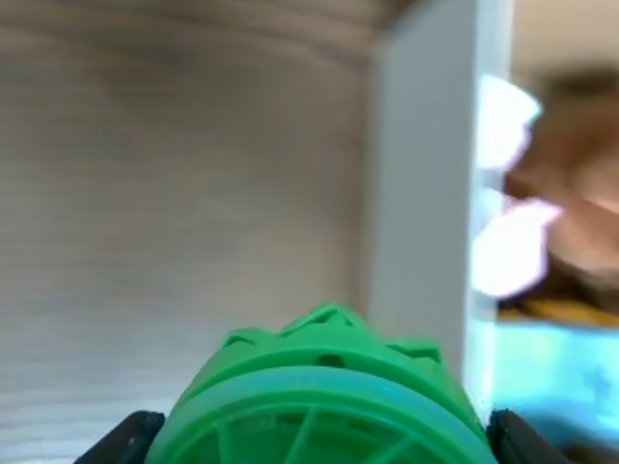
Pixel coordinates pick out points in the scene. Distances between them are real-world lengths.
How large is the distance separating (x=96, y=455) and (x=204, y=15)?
229 millimetres

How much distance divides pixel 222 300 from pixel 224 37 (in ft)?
0.39

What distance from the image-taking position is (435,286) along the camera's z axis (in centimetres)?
20.7

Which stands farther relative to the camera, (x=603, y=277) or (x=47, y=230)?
(x=603, y=277)

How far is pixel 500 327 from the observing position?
22.8 centimetres

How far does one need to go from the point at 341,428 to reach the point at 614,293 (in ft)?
0.78

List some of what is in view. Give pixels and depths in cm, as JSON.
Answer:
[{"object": "round green toy", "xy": [327, 452], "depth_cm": 7.3}]

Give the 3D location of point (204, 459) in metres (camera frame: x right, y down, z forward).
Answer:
(-0.013, 0.029, 0.075)

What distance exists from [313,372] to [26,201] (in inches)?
8.02

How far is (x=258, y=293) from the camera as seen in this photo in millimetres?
266

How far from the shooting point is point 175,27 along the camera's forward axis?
0.26 m

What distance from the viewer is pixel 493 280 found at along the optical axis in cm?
23.4

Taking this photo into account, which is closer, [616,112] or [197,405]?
[197,405]

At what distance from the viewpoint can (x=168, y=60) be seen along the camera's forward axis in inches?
10.27

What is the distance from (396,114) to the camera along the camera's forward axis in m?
0.26

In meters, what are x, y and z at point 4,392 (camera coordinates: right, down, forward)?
(-0.122, 0.064, 0.233)

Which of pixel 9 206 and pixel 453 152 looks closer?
pixel 453 152

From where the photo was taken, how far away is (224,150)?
0.872 feet
